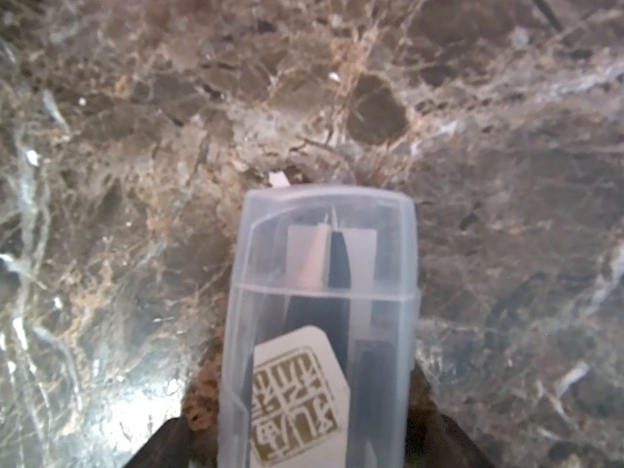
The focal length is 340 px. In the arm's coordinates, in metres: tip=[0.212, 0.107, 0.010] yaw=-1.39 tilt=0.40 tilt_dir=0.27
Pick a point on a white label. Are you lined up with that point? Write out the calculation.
White label: at (299, 386)
Spot straight below the gripper: (299, 434)
Gap right in the picture ≈ 0.001 m
Gap up in the picture ≈ 0.021 m
Picture right, in the arm's axes = (cos(yaw), sin(yaw)) = (cos(-1.39), sin(-1.39)) = (0.180, -0.984)
Picture up, in the arm's axes = (-sin(yaw), cos(yaw)) = (0.984, 0.180)
Move = gap right × picture right + gap up × picture up = 0.001 × (0.180, -0.984) + 0.021 × (0.984, 0.180) = (0.021, 0.003) m
Goal = tip + move = (0.212, 0.107) + (0.021, 0.003) = (0.233, 0.110) m
Distance to move = √(0.021² + 0.003²) = 0.021 m
Lined up (within 0.02 m)? 0.021 ≥ 0.02, so no
